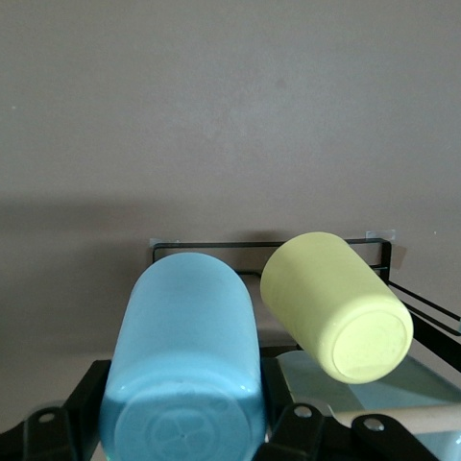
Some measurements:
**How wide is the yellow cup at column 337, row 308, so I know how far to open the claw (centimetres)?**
Maybe 6.5 centimetres.

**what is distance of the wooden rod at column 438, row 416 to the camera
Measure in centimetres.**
That's 20.2 centimetres.

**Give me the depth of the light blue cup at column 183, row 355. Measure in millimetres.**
I'd estimate 124 millimetres.

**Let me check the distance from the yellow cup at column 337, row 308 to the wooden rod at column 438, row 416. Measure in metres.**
My estimate is 0.078 metres.

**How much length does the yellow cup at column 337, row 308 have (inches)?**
Roughly 4.1 inches at its longest.

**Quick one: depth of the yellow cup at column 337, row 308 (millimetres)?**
The yellow cup at column 337, row 308 sits about 211 millimetres away.

